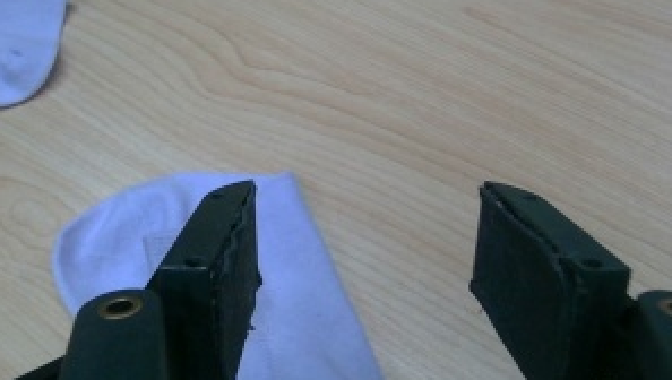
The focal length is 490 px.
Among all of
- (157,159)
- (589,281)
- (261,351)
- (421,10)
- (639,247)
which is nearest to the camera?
(589,281)

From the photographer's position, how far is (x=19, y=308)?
6.78 inches

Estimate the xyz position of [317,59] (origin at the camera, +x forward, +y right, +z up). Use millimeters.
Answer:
(250, -9, 66)

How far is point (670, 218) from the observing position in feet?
0.656

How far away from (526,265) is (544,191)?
13.6cm

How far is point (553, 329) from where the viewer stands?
0.074 meters

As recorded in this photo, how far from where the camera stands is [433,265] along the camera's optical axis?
7.32 inches

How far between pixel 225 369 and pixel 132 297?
1.8 centimetres

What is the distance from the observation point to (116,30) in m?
0.262

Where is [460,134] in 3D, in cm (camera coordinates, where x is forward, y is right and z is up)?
(22.3, 5.6, 2.5)

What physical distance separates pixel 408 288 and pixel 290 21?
0.164 m

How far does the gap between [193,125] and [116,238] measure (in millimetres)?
66

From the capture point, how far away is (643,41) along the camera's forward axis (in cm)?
26.4

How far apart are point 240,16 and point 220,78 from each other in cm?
5.0

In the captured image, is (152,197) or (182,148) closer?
(152,197)

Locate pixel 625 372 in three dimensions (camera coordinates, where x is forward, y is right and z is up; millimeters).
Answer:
(68, 40, -25)

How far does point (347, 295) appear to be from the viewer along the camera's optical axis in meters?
0.174

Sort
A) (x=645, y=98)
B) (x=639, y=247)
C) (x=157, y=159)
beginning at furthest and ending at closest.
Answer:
(x=645, y=98) > (x=157, y=159) > (x=639, y=247)

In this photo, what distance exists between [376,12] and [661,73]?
14.9cm

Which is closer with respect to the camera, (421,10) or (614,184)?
(614,184)

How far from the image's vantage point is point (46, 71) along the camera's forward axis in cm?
23.3

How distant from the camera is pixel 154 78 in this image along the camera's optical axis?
0.241 metres

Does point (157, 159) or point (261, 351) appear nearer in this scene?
point (261, 351)
